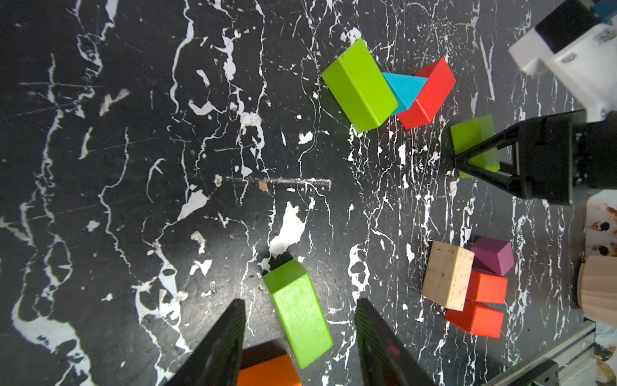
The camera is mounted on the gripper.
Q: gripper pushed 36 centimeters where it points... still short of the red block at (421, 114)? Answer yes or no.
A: No
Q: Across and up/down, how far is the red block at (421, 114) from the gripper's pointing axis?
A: 11.0 centimeters right / 5.6 centimeters up
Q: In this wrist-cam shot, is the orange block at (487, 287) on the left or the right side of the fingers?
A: Right
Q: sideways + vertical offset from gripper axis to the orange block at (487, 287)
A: 20.5 centimeters right / 11.0 centimeters down
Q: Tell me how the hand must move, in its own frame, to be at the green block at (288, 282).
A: 0.9 centimeters left / 3.2 centimeters down / 4.4 centimeters forward
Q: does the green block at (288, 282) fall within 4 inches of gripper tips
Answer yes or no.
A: Yes
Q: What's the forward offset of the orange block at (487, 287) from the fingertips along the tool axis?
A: Approximately 10.4 centimeters
